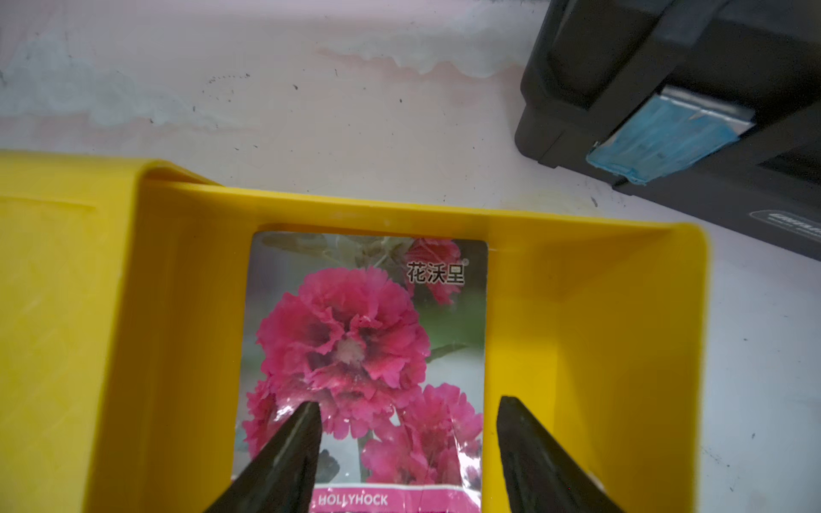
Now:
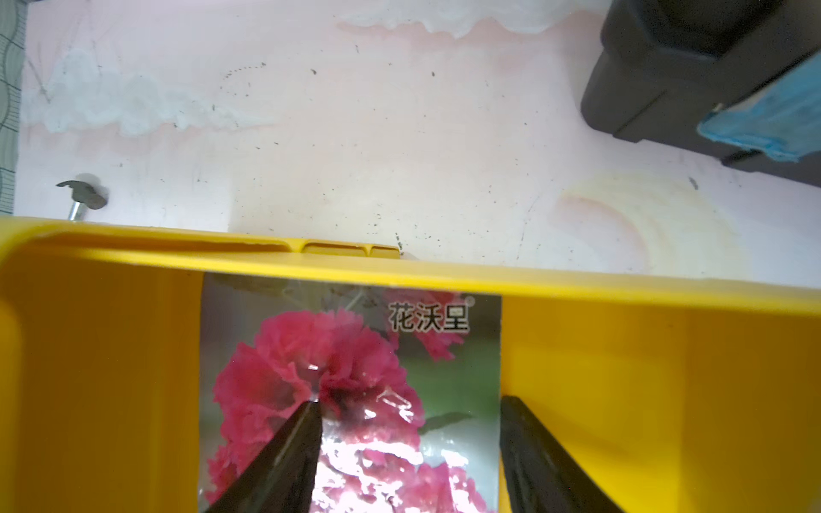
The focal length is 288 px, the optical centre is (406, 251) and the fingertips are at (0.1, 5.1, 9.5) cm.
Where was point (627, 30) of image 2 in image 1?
[534, 86]
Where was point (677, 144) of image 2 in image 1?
[581, 171]
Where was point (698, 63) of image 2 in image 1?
[577, 112]
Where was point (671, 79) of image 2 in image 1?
[565, 122]
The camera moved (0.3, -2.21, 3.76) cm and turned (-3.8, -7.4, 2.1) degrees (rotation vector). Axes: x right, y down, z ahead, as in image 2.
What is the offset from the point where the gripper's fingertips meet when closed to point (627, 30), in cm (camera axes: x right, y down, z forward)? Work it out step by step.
Match in image 1: (534, 86)
Lens distortion: small
With the camera's turn undone = (534, 86) rotated by (3.8, 7.4, -2.1) degrees = (581, 41)
Shift in x = 581 − 627 = -46 px
Pixels from centre = 581 − 406 = 175 px
Depth = (focal length × move right − pixels from centre × move ahead) ÷ shift = (288 × 0.3 − 175 × 3.76) ÷ (-46) = (86.4 − 658) ÷ (-46) = -571.6 ÷ (-46) = 12.4 cm
Right of the camera ≈ 9.6 cm
Down from the camera ≈ -8.9 cm
Offset = (right, down, depth) − fingertips = (9.6, -8.9, 12.4) − (0.1, 5.1, 9.5) = (9.5, -14.0, 2.9) cm
Is that point where the fingertips would close? no
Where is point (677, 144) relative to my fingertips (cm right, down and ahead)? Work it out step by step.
Match in image 1: (581, 171)
Lens distortion: small
With the camera's turn undone = (581, 171) rotated by (3.8, 7.4, -2.1) degrees = (638, 133)
Shift in x = 638 − 677 = -39 px
Pixels from centre = 638 − 406 = 232 px
Depth = (focal length × move right − pixels from centre × move ahead) ÷ shift = (288 × 0.3 − 232 × 3.76) ÷ (-39) = (86.4 − 872.32) ÷ (-39) = -785.92 ÷ (-39) = 20.2 cm
Right of the camera ≈ 19.1 cm
Down from the camera ≈ -7.0 cm
Offset = (right, down, depth) − fingertips = (19.1, -7.0, 20.2) − (0.1, 5.1, 9.5) = (19.0, -12.1, 10.7) cm
Is that point where the fingertips would close? no
